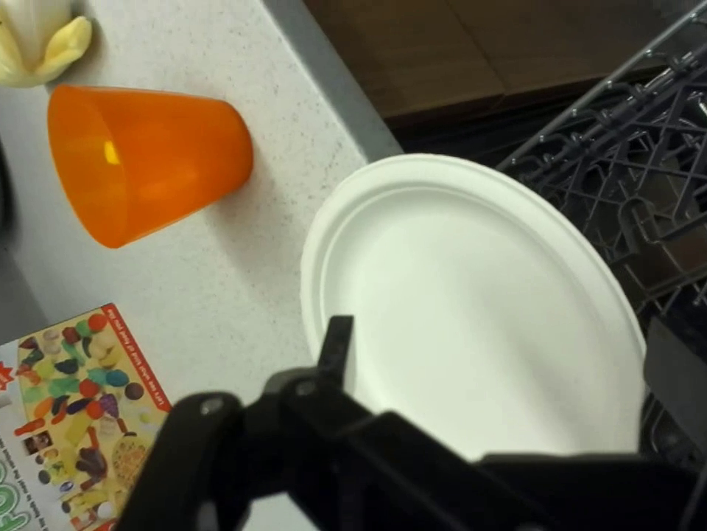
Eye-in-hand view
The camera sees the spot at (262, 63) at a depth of 280 millimeters.
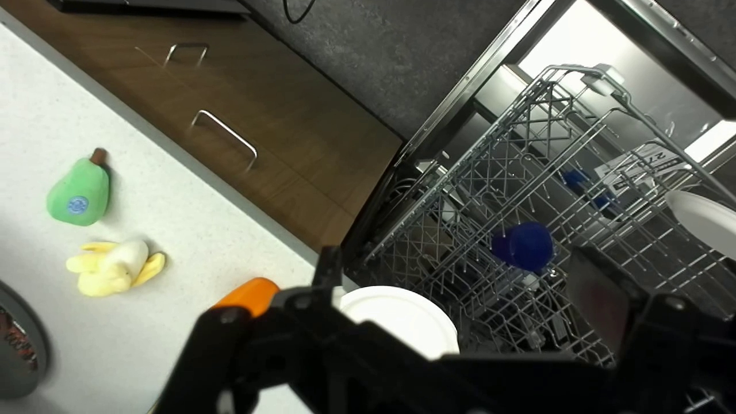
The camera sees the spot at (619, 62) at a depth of 946 millimeters.
